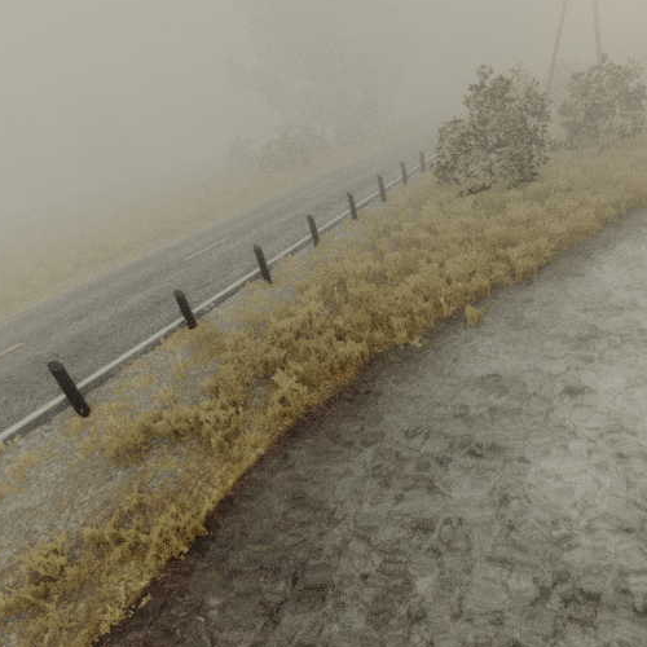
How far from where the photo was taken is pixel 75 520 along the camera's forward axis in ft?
17.4

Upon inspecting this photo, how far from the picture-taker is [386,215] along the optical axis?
46.8 ft

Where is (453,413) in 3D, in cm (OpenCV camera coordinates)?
(179, 122, 554)

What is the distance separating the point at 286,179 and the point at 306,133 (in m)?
11.9

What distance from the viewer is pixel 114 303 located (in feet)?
38.4

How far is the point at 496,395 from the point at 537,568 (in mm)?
2374

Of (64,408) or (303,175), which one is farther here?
(303,175)

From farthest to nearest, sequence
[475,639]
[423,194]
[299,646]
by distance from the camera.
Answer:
[423,194], [299,646], [475,639]

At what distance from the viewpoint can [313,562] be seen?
4263 mm

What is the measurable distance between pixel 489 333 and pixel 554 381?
1.54 metres

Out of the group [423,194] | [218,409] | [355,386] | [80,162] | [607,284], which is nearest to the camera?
[218,409]

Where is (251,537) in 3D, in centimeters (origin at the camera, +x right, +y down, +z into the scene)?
(-76, 233, 468)

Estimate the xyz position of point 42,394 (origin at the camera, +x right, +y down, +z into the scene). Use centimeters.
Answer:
(-511, 127, 809)

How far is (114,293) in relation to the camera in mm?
12573

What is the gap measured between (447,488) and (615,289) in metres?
5.40

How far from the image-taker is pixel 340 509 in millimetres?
4707

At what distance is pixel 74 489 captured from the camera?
5796 millimetres

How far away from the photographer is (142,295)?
462 inches

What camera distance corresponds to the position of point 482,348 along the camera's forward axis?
6.63 metres

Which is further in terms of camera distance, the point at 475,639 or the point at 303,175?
the point at 303,175

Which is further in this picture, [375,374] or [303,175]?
[303,175]
